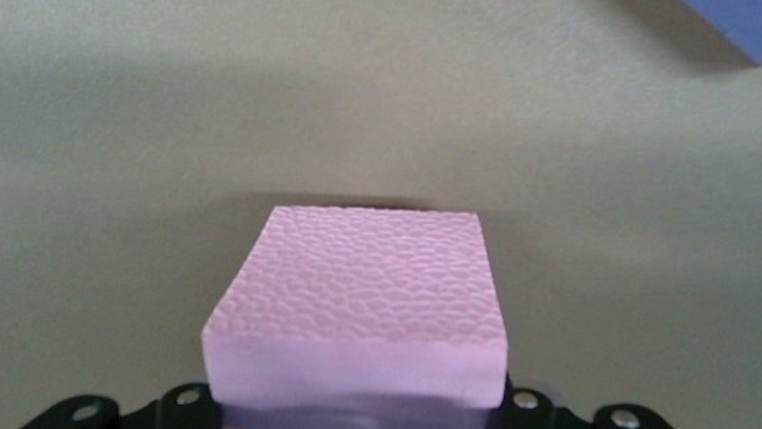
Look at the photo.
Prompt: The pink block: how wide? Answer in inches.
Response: Close to 2.4 in.

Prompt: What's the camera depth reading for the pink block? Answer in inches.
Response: That's 4.5 in.

